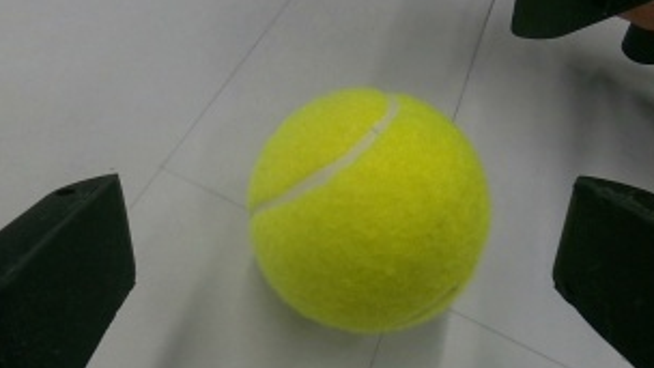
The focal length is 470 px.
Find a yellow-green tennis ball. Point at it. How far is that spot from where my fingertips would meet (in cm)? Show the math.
Where the fingertips would meet: at (334, 216), depth: about 10.8 cm
Yellow-green tennis ball: at (368, 209), depth: about 10.5 cm
Forward = object depth - fingertip depth = 10.5 - 10.8 = -0.3 cm
Right of the fingertips: about 0.8 cm
Down from the fingertips: about -0.1 cm
Total distance = sqrt(forward^2 + right^2 + down^2) = sqrt((-0.3)^2 + 0.8^2 + (-0.1)^2) = 0.9 cm
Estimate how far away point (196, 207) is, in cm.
16.0
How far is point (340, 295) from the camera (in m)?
0.112
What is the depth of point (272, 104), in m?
0.191
